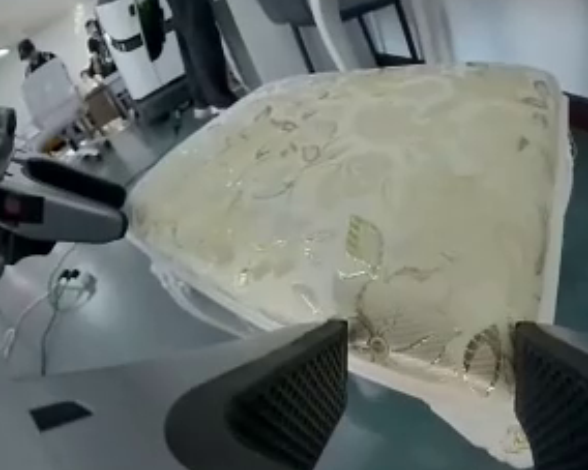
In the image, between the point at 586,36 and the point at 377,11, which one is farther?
the point at 377,11

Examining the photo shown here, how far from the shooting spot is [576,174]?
1.689ft

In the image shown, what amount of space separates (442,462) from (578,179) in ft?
2.127

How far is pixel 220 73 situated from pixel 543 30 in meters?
1.486

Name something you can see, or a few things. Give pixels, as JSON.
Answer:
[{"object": "stool", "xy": [359, 187]}]

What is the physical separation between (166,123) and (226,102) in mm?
964

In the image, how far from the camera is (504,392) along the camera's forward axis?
86 mm

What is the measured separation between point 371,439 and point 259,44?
4.375 ft

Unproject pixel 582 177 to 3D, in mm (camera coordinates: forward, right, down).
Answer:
(501, 642, -110)

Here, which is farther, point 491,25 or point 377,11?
point 377,11

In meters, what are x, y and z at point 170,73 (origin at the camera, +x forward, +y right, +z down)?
(2.250, -0.975, -1.110)

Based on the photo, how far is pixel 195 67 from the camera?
1.538 m

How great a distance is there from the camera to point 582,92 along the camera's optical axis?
20.20 inches

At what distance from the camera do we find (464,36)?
784mm

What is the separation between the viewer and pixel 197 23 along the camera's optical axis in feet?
4.654

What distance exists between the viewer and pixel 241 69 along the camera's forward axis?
179.7 centimetres

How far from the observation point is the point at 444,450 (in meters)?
0.411
